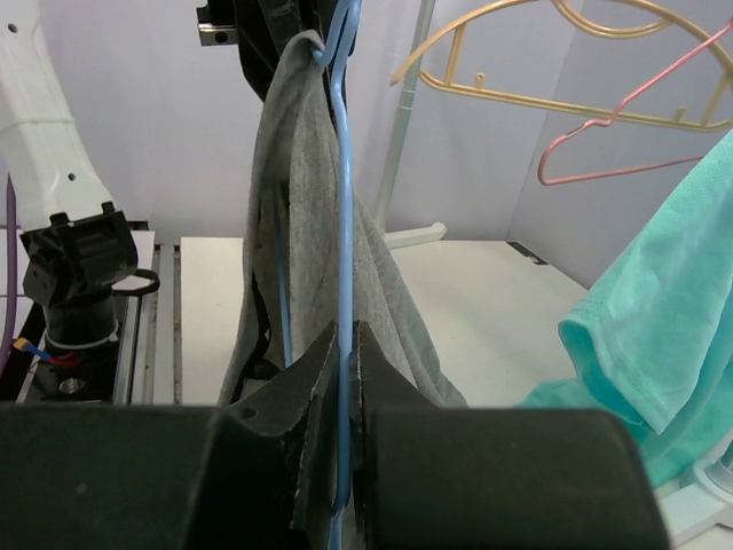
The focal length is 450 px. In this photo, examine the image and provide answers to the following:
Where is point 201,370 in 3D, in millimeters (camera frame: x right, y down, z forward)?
(-176, 94, 474)

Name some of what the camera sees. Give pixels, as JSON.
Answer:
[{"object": "pink hanger", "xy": [619, 171]}]

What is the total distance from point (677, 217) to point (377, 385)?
205mm

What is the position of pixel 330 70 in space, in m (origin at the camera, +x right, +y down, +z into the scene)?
(-0.015, -0.087, 0.184)

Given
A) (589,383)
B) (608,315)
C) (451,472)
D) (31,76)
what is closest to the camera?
(451,472)

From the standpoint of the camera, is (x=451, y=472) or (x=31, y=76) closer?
(x=451, y=472)

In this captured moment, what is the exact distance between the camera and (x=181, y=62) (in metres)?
0.65

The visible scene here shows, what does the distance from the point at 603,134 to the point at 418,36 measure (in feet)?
1.26

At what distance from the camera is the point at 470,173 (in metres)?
0.91

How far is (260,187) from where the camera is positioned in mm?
198

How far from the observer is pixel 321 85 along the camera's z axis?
0.589ft

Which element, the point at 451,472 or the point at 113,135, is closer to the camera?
the point at 451,472

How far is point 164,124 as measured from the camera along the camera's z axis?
68.5 cm

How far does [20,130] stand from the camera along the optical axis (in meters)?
0.37

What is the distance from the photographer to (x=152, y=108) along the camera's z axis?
2.193 ft

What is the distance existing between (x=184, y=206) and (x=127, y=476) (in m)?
0.79

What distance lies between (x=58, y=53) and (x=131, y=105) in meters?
0.10

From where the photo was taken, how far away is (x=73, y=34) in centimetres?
59.5
